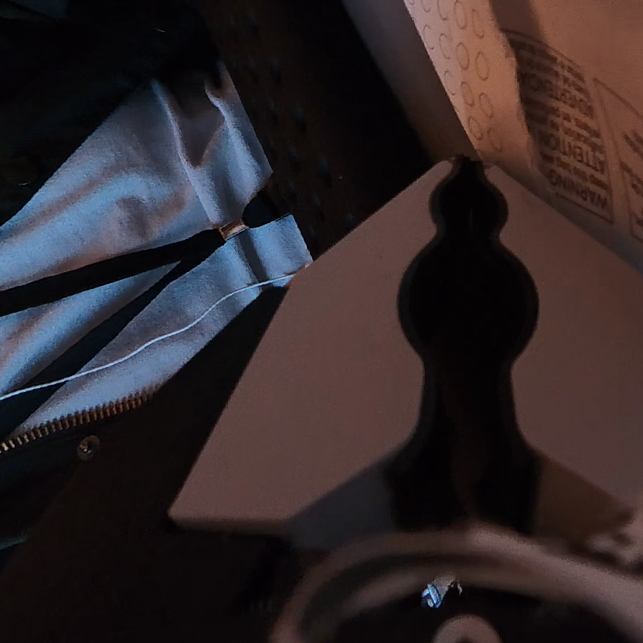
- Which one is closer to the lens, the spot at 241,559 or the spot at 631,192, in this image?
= spot at 241,559
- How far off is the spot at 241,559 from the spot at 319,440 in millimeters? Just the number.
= 14
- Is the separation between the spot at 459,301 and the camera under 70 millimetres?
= no
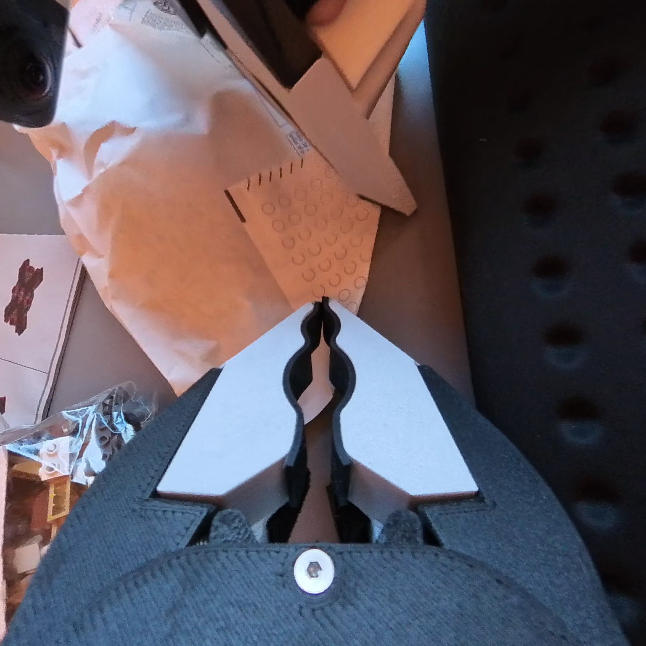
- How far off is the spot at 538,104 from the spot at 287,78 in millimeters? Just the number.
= 84
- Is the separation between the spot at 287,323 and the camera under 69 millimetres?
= no
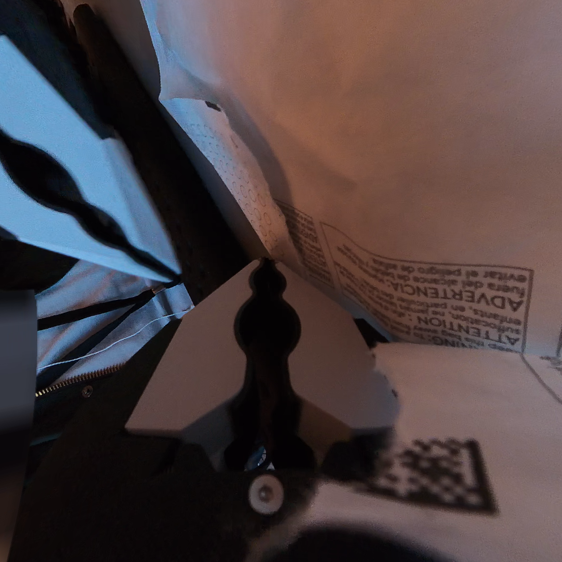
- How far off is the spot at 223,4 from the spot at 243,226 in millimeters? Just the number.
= 96
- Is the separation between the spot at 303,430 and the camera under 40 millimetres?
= no
